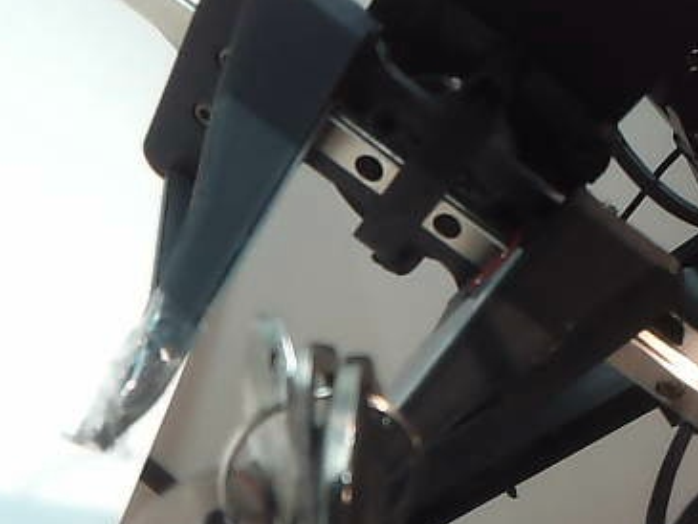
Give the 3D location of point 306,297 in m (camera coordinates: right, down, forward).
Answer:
(-0.070, 0.060, 1.470)

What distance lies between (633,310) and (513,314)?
2.6 centimetres

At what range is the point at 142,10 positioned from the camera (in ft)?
0.607

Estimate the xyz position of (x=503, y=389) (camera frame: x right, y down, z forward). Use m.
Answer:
(0.028, 0.023, 0.153)

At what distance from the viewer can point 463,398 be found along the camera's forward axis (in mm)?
147

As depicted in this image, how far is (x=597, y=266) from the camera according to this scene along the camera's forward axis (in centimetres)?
15.4

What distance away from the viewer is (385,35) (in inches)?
6.94

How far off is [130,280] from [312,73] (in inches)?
25.23

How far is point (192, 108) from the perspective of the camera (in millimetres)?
180

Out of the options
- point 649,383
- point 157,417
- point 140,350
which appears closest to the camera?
point 140,350

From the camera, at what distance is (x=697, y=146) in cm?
29.6

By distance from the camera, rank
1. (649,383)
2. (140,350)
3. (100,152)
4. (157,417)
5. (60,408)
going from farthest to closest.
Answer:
1. (100,152)
2. (157,417)
3. (60,408)
4. (649,383)
5. (140,350)

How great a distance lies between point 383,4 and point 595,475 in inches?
54.72

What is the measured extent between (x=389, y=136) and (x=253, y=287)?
1321 mm

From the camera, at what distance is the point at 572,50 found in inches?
6.60

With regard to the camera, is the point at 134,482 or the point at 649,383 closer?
the point at 649,383

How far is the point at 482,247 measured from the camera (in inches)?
7.12

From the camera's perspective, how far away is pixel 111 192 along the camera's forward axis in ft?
2.760

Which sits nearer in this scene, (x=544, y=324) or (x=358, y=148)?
(x=544, y=324)

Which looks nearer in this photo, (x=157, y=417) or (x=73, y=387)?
(x=73, y=387)

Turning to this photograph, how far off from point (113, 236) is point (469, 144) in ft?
2.165

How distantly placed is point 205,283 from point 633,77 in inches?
3.52

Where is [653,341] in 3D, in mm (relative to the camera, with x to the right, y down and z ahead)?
(65, 17, 180)
